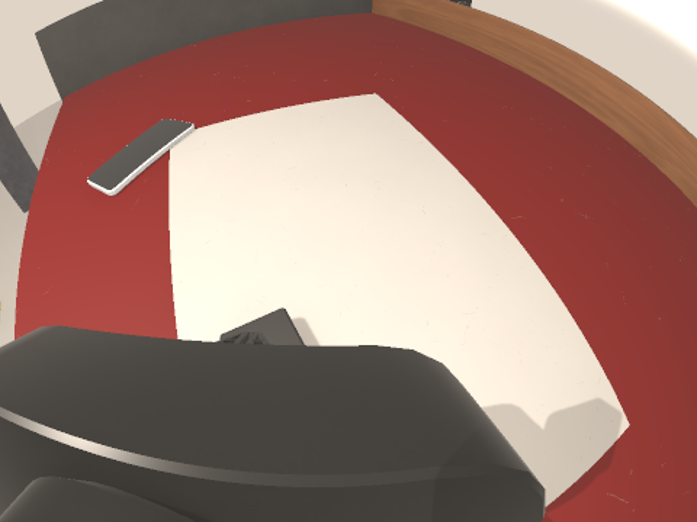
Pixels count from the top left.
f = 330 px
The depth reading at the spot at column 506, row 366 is 205 mm.
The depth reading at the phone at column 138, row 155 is 322 mm.
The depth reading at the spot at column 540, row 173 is 349 mm.
